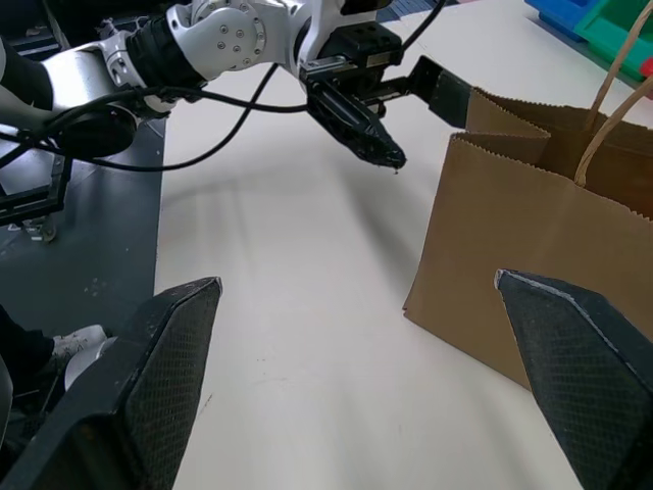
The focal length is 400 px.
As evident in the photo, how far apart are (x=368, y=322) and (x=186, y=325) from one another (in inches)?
9.16

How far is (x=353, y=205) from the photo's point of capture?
1.214 ft

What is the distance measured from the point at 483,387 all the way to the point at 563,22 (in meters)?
0.55

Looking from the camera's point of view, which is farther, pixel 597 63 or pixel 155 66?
pixel 597 63

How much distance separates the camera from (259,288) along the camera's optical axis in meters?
0.32

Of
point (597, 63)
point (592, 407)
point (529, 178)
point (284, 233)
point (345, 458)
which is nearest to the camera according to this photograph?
point (592, 407)

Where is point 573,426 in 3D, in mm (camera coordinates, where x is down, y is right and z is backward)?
(33, 46, -72)

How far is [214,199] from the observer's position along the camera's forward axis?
1.261 ft

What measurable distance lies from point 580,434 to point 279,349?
236 millimetres

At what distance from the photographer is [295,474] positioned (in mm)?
237

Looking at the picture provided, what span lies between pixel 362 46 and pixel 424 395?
228 millimetres

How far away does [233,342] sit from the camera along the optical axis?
0.29 meters

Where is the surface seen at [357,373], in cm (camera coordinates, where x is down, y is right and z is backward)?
(8.8, 2.5, -27.5)

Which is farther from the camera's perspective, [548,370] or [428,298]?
[428,298]

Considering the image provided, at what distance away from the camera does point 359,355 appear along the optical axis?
283mm

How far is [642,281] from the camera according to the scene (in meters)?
0.16

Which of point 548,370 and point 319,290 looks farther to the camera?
point 319,290

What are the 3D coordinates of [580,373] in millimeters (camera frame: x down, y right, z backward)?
(23, 46, -71)

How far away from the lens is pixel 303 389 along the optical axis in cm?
27.0

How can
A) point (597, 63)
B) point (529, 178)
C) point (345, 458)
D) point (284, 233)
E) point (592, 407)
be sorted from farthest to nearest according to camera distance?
point (597, 63) > point (284, 233) > point (345, 458) > point (529, 178) > point (592, 407)

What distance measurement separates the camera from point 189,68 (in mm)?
303

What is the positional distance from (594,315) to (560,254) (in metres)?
0.13

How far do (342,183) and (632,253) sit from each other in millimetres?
259
